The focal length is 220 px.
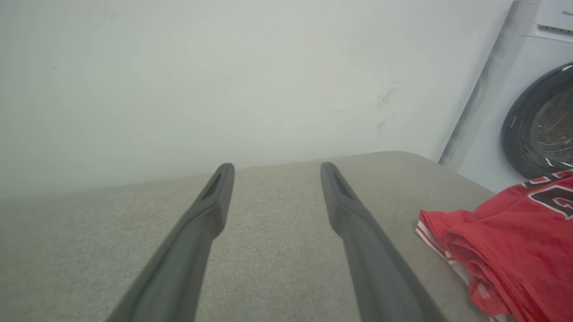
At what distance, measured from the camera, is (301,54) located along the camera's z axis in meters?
0.554

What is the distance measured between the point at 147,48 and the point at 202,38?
10.5 cm

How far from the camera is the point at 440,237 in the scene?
0.276m

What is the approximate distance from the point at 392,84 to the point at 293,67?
36.2cm

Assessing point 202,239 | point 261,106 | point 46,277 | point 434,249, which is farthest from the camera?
point 261,106

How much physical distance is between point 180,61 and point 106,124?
0.197 metres

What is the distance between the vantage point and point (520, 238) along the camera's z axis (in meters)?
0.236

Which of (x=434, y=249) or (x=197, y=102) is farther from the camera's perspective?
(x=197, y=102)

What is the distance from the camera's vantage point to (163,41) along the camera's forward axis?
425 millimetres

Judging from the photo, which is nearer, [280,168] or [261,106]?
[280,168]

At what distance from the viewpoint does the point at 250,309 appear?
0.648 feet

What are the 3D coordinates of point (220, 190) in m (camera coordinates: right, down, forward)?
(-0.024, 0.015, 0.084)

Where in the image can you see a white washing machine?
(533, 108)

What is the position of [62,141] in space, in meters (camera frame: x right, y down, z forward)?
(-0.439, -0.020, 0.417)

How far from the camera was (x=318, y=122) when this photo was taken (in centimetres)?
65.8

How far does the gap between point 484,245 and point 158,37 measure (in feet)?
1.952

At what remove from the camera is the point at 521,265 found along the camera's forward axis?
21.1cm

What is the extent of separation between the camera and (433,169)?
50.7cm
